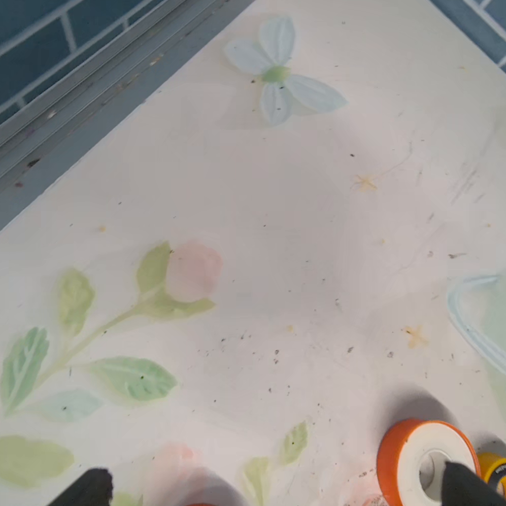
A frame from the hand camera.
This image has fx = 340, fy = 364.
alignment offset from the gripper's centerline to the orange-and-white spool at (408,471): Right 9.5cm / down 13.5cm.
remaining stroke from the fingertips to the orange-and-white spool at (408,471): 9.5cm.
